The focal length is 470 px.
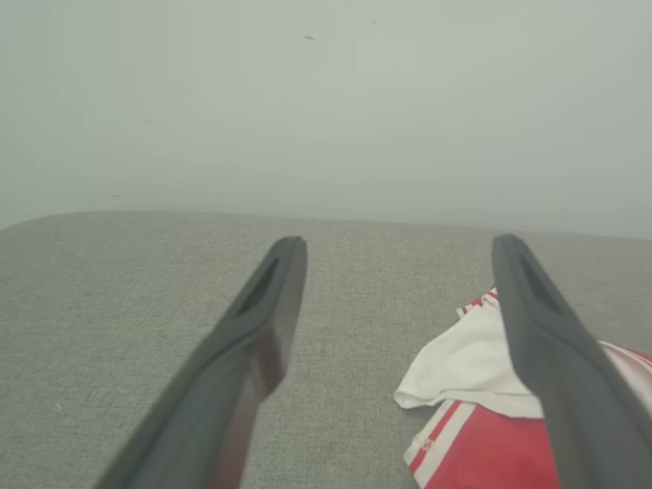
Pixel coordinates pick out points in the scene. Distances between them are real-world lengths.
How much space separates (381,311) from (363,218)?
326 mm

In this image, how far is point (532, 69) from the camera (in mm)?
539

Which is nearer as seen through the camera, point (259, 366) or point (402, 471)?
point (259, 366)

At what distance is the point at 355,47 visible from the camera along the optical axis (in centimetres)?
55.9

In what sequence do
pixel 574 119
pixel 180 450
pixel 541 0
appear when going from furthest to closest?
pixel 574 119, pixel 541 0, pixel 180 450

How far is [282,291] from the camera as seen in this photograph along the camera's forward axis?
88 mm

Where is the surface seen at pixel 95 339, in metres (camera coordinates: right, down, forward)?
(-0.146, 0.061, 0.338)

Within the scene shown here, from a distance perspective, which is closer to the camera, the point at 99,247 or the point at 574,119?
the point at 99,247

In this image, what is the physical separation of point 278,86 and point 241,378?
0.565 meters

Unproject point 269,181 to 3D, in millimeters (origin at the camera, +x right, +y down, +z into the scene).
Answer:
(-74, -85, 659)

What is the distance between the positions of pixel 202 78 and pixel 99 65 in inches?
4.85

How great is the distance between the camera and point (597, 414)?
60mm

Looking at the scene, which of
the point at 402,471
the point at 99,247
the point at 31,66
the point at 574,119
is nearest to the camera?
the point at 402,471

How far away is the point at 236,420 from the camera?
0.072 m

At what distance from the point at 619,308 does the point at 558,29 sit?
1.170 feet

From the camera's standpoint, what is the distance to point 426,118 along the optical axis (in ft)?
1.921

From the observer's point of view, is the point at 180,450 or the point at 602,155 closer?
the point at 180,450

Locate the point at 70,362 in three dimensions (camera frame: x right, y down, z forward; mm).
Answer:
(-153, 71, 321)

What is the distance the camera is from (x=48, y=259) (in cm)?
43.6

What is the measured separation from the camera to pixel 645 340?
12.12 inches

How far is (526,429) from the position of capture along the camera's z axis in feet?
0.696

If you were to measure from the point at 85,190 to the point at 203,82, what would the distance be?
0.776 feet

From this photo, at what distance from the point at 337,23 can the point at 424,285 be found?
348 millimetres
